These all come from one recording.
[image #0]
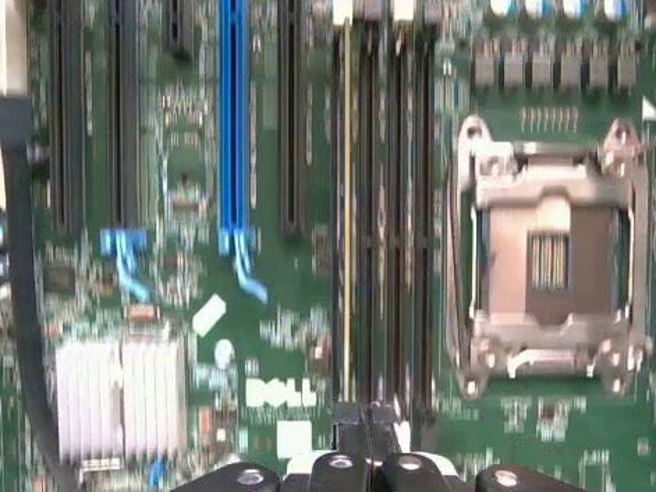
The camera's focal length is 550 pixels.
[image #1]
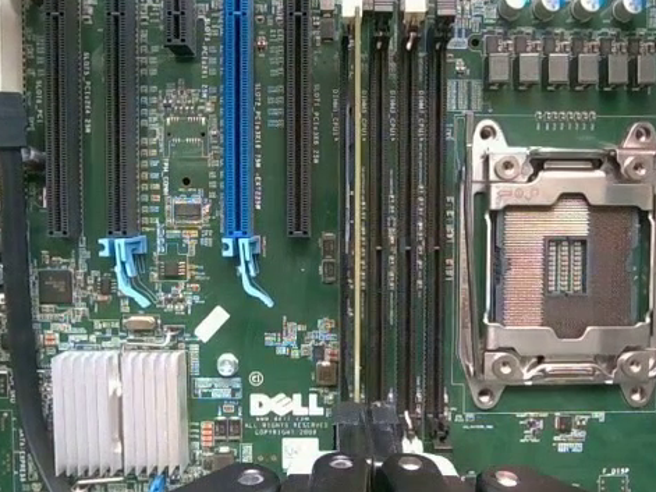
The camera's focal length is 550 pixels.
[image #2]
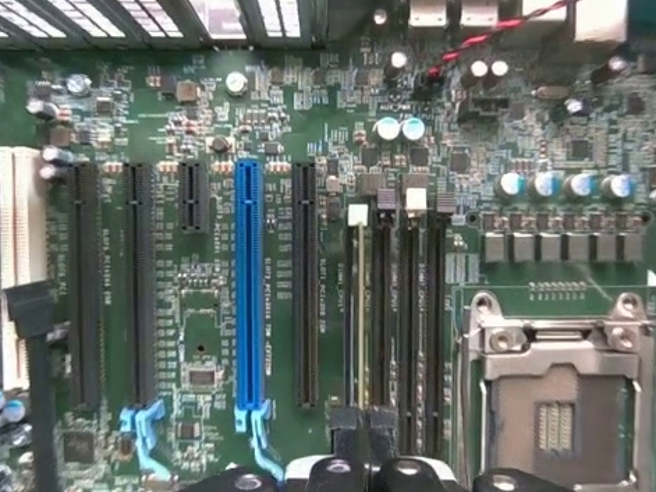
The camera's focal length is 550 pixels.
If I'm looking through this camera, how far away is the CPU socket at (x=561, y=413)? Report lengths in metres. 0.209m.
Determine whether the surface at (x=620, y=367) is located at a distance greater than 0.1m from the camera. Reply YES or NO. YES.
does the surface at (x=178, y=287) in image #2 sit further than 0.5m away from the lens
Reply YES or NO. NO.
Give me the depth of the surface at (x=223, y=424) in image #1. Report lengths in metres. 0.199m.
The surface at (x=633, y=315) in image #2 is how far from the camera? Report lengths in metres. 0.208m.
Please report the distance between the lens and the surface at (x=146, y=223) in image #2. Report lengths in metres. 0.199m.
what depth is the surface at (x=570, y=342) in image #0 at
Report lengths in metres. 0.204m.
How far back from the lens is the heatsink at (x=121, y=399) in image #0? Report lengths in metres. 0.200m.
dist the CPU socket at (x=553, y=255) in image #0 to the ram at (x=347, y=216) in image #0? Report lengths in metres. 0.078m.
